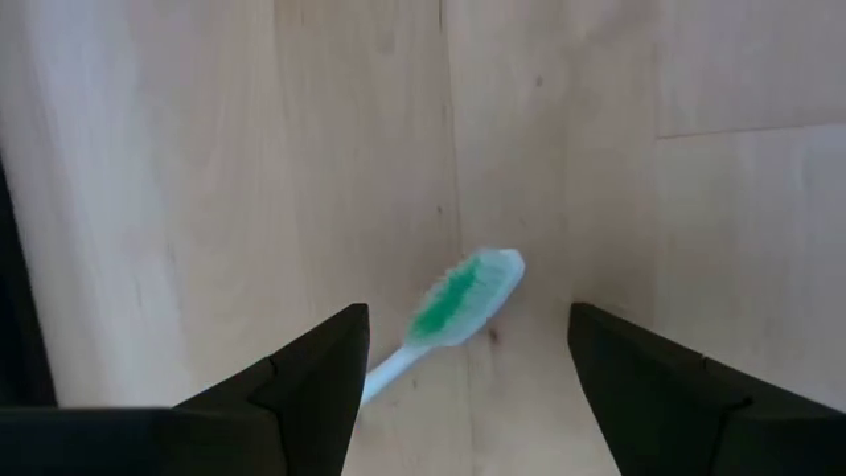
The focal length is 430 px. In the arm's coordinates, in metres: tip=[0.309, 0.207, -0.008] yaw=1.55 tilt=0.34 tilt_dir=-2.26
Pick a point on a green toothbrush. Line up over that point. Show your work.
Green toothbrush: at (465, 298)
Spot straight below the gripper: (466, 315)
Offset right in the picture ≈ 0.000 m
Offset up in the picture ≈ 0.005 m
Picture right, in the arm's axes = (cos(yaw), sin(yaw)) = (cos(1.55), sin(1.55)) = (0.021, 1.000)
Picture up, in the arm's axes = (-sin(yaw), cos(yaw)) = (-1.000, 0.021)
Move = offset right × picture right + offset up × picture up = 0.000 × (0.021, 1.000) + 0.005 × (-1.000, 0.021) = (-0.005, 0.000) m
Target = tip + move = (0.309, 0.207) + (-0.005, 0.000) = (0.304, 0.207) m
Distance to move = √((-0.005)² + 0.000²) = 0.005 m
Already lined up (within 0.02 m)? 0.005 < 0.02, so yes
